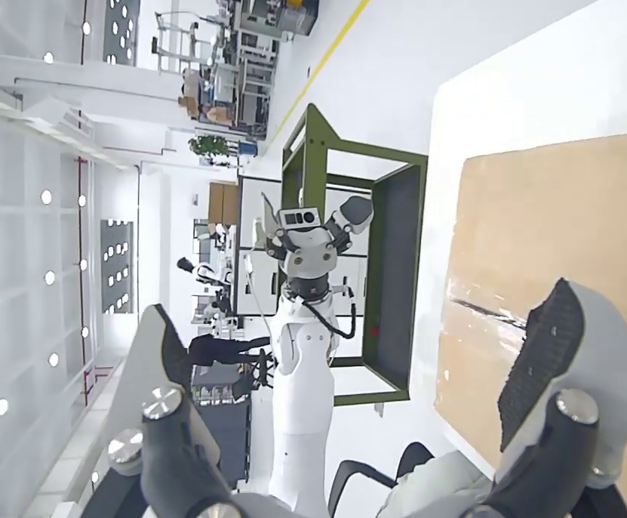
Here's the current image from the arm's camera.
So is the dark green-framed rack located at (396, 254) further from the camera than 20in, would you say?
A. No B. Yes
B
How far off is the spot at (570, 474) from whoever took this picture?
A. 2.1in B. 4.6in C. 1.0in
A
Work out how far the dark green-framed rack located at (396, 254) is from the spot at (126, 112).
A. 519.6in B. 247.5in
B
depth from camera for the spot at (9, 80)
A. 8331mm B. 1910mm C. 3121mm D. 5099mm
D
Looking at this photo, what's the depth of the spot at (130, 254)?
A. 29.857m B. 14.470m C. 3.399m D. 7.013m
D
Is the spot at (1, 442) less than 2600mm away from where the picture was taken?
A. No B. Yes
A
